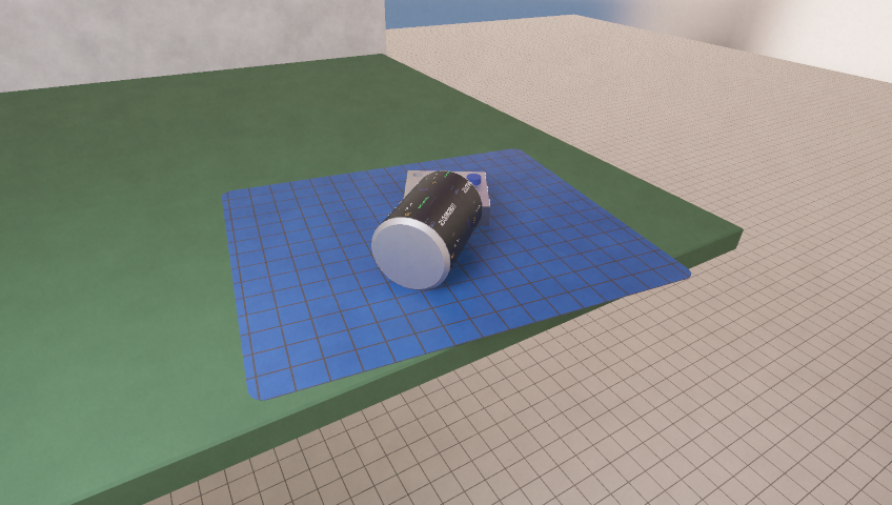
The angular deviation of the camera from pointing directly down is 57°.
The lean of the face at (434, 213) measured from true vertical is 67°.
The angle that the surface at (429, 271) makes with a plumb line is 0°.
